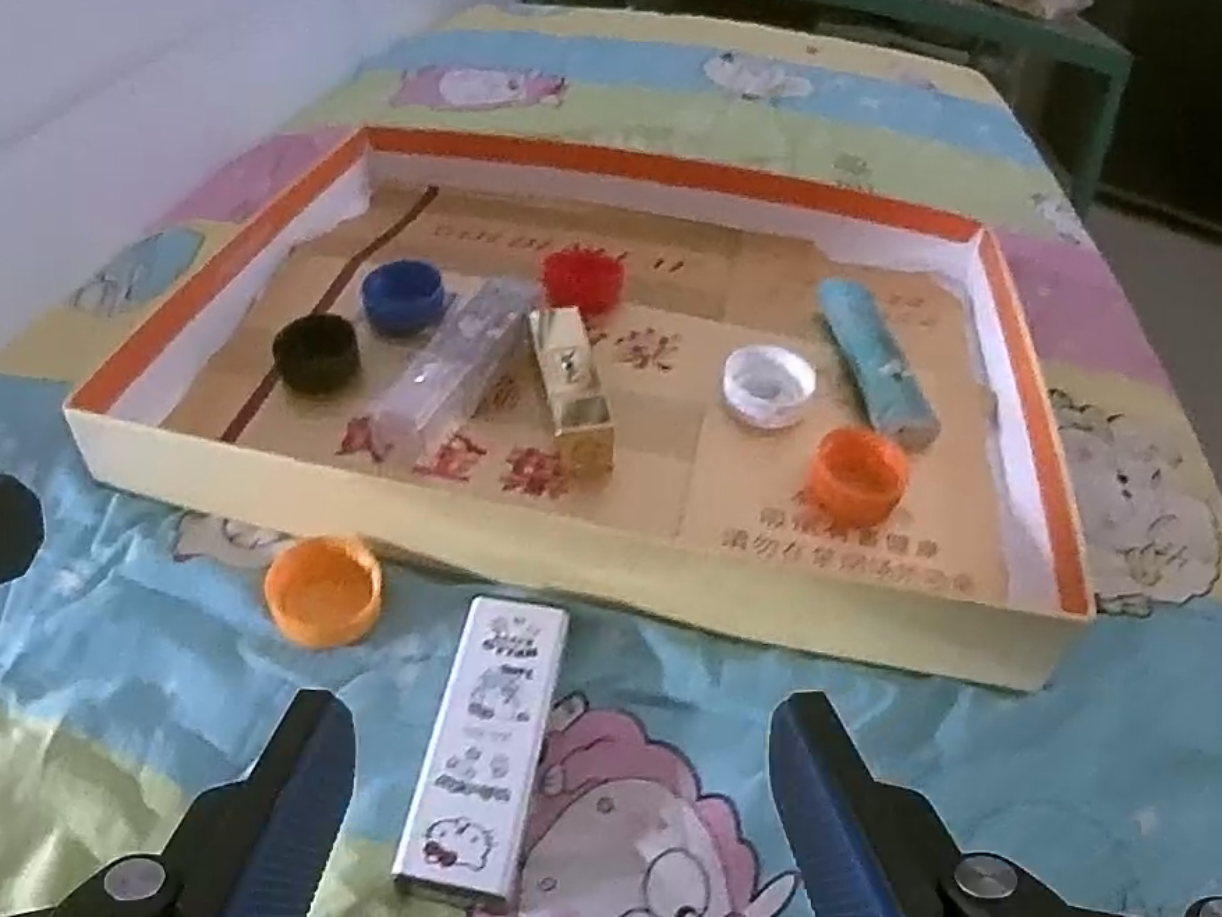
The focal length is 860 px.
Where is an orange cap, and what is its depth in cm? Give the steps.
Position in the image: (323, 583)
Endpoints: (264, 591), (382, 591)
Apparent span = 382 − 264 = 118 px
Real span ≈ 3.2 cm
Distance from the camera = focal length × real span ÷ apparent span = 860 × 3.2 ÷ 118 = 23.3 cm
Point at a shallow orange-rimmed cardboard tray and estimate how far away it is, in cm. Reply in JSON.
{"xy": [695, 563], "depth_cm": 20.2}
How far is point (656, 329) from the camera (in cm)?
30.9
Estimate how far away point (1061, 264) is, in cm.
39.1
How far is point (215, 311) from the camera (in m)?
0.300
